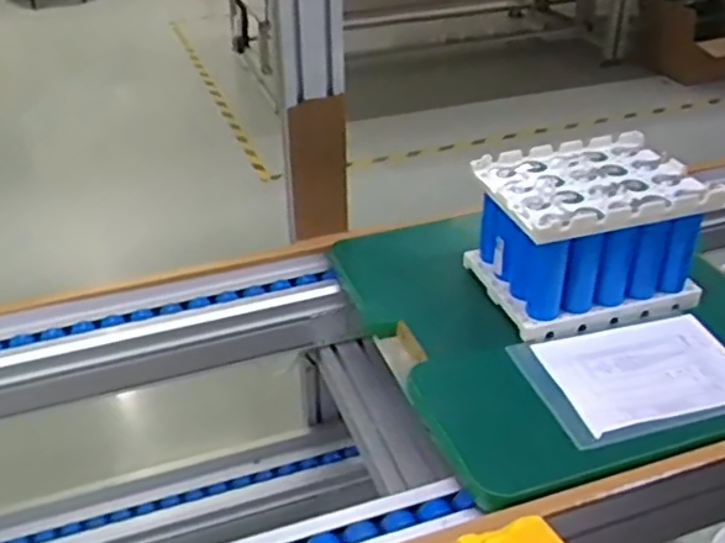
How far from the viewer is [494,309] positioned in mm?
1002

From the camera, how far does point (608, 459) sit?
2.567ft

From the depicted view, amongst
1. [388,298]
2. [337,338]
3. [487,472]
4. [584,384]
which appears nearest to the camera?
[487,472]

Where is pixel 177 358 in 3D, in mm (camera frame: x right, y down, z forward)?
(-272, 128, 1134)

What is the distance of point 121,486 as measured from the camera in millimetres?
1320

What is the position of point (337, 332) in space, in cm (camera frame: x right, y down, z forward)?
(-3.7, 9.2, 116.4)

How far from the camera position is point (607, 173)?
97.8cm

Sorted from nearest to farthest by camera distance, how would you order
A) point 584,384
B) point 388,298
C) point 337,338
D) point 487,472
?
1. point 487,472
2. point 584,384
3. point 388,298
4. point 337,338

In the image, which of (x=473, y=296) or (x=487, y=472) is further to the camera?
(x=473, y=296)

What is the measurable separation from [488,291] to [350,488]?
1.726ft

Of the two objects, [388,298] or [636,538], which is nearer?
[636,538]

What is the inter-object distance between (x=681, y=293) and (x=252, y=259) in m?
0.594

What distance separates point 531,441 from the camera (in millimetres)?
806

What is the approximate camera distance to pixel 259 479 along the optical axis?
134.6 cm

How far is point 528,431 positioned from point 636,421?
113mm

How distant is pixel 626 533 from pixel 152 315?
0.669 meters

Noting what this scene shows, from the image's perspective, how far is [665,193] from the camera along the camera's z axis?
922 mm

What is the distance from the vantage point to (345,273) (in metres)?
1.106

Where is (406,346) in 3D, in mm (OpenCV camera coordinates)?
(55, 93, 965)

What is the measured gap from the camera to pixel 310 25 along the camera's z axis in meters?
1.065

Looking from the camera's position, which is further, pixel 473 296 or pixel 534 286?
pixel 473 296

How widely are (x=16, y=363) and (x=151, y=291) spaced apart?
0.204m

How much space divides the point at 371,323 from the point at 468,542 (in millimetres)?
402
